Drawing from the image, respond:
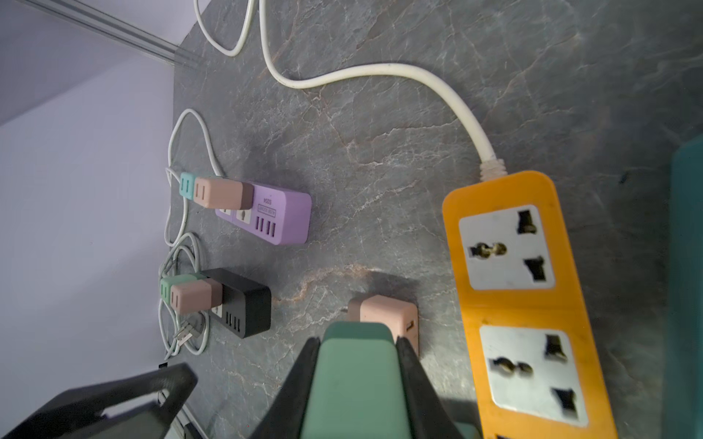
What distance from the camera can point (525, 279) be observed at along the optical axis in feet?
0.356

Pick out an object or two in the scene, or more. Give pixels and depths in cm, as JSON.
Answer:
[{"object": "purple strip", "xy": [274, 217], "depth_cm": 23.9}, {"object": "green plug", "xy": [357, 383], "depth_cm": 6.7}, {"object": "black strip", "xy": [244, 304], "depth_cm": 27.3}]

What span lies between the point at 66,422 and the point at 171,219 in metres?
0.530

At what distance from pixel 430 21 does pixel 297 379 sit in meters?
0.210

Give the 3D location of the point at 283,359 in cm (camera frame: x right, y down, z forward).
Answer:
(-8.0, 15.5, 27.6)

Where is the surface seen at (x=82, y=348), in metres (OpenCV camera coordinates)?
(-0.560, 0.264, 0.506)

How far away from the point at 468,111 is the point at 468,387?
0.156 m

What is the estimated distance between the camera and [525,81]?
0.136 metres

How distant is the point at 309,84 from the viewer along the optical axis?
0.817 feet

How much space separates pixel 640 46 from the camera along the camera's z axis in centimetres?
10.9

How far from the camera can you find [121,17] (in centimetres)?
53.5

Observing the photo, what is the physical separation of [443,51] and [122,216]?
708mm

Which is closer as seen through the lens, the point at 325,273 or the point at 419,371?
the point at 419,371

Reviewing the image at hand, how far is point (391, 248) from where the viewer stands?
18.8 centimetres

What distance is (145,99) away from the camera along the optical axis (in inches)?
22.89

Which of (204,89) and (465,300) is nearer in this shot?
(465,300)

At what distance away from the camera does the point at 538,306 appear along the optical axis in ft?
0.346

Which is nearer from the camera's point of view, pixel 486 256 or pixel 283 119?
pixel 486 256
